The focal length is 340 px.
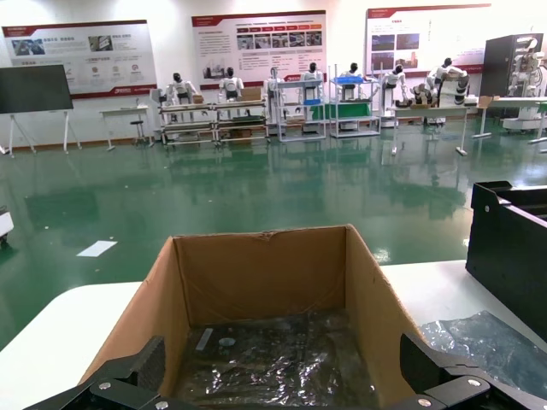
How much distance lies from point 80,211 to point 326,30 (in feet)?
17.328

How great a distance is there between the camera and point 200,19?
240.68 inches

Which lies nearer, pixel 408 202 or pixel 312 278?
pixel 312 278

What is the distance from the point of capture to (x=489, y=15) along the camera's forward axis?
625.2 cm

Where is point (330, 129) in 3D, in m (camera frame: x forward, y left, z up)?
(6.423, -1.132, 1.417)

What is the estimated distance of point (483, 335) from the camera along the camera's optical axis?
0.448 meters

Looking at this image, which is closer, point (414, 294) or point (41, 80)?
point (414, 294)

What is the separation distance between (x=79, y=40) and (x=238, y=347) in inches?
287.46

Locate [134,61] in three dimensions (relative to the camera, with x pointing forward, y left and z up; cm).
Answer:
(624.9, 256.3, 265.8)

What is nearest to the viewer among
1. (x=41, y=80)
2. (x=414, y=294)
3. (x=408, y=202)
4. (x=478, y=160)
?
(x=414, y=294)

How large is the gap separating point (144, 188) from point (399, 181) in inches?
119.60

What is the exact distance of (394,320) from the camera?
295 millimetres

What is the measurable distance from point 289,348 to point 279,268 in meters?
0.103

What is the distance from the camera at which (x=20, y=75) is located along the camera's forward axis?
17.893 feet

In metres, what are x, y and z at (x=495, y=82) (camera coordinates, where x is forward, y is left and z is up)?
(6.168, -4.168, 2.252)

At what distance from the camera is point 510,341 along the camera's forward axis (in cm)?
43.2

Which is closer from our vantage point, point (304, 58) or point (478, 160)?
point (478, 160)

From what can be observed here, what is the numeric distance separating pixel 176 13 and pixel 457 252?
6139 mm

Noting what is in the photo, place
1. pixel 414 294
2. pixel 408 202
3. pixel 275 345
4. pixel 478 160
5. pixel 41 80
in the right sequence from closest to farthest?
pixel 275 345
pixel 414 294
pixel 408 202
pixel 478 160
pixel 41 80

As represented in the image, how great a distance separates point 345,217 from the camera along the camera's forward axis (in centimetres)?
300.6

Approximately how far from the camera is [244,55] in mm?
6344

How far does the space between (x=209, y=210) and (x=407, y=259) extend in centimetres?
188.3

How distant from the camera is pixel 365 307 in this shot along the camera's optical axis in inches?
14.98
